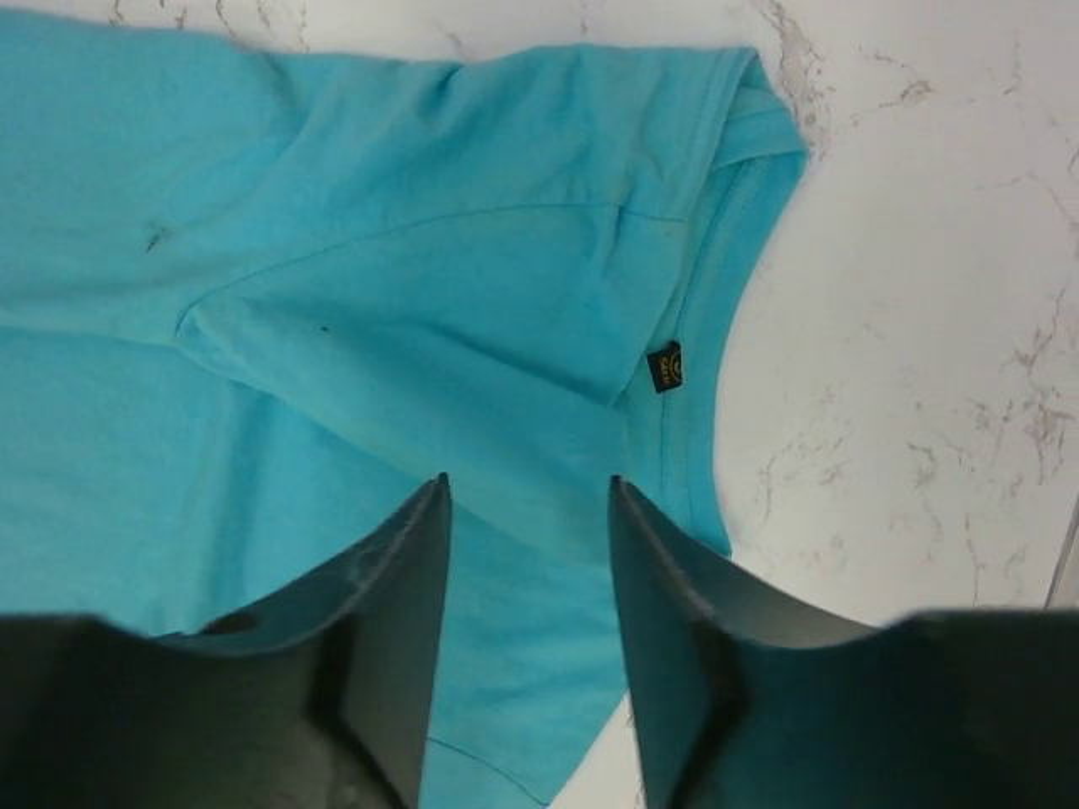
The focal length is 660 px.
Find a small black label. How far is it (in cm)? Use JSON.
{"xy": [665, 363], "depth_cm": 25.8}
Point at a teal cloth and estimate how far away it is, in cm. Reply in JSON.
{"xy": [309, 285], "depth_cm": 25.2}
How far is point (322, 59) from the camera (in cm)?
24.9
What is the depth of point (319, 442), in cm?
27.0
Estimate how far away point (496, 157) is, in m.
0.245
